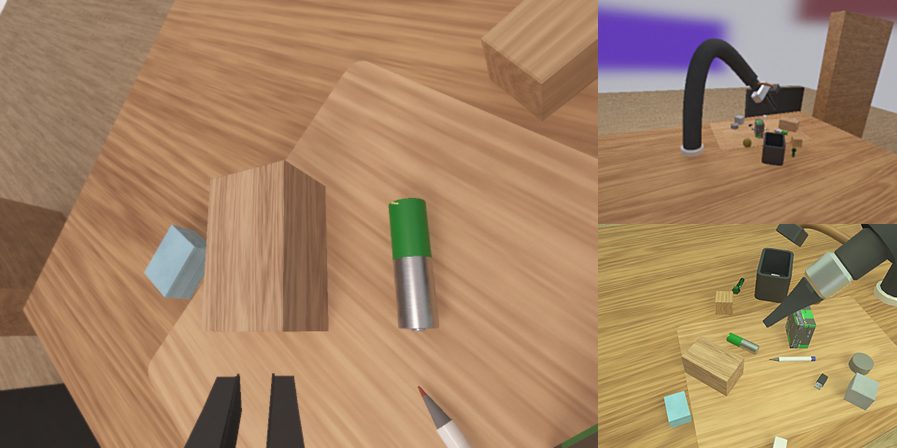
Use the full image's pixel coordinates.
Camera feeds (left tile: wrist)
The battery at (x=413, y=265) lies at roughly 205 mm from the camera.
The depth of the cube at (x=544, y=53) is 177 mm.
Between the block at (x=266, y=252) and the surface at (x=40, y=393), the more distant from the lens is the surface at (x=40, y=393).
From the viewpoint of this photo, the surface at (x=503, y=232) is 205 mm away.
